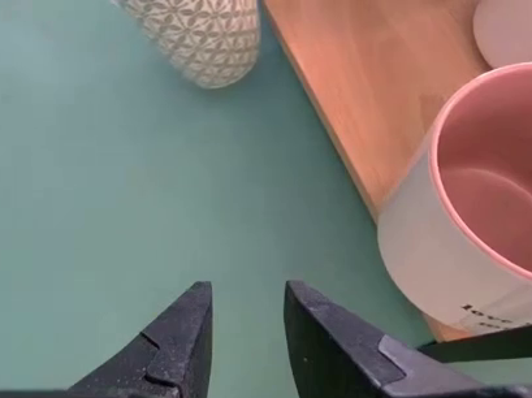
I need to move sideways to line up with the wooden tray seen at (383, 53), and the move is 10.5 cm right.
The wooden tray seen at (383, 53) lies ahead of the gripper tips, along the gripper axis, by 22.5 cm.
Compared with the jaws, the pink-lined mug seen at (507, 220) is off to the right.
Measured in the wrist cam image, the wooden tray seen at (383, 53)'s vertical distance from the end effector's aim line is 7.0 cm up.
